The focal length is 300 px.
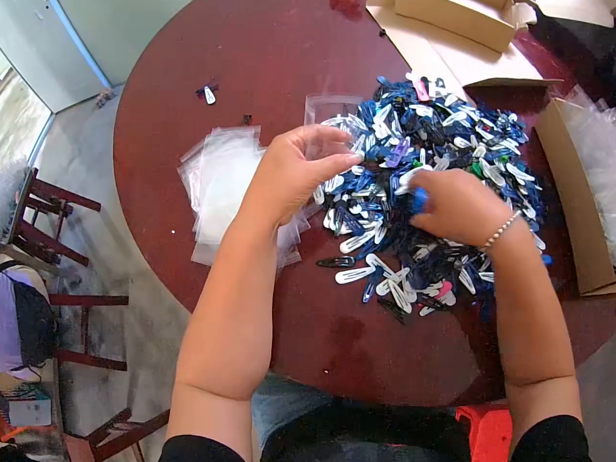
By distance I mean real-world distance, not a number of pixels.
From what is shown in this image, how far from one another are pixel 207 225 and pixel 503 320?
1.219ft

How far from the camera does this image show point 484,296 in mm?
321

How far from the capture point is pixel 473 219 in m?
0.26

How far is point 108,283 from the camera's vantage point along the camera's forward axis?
125.4 cm

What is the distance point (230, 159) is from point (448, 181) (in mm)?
293

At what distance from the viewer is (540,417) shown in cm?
18.4

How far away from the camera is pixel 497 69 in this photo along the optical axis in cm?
46.1

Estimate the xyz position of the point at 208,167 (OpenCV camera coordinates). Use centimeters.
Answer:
(-14.4, -9.1, 40.8)

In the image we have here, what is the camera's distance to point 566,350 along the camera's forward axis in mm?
207

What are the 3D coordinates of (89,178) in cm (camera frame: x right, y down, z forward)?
(-147.3, -35.8, 157.3)

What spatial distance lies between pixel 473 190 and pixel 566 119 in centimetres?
27.0

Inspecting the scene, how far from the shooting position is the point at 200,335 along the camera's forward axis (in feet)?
0.88

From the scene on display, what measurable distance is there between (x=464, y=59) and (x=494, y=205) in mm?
427

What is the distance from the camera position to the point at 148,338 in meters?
1.12

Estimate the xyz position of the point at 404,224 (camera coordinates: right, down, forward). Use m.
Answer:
(0.119, -0.008, 0.358)

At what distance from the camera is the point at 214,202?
1.264 ft
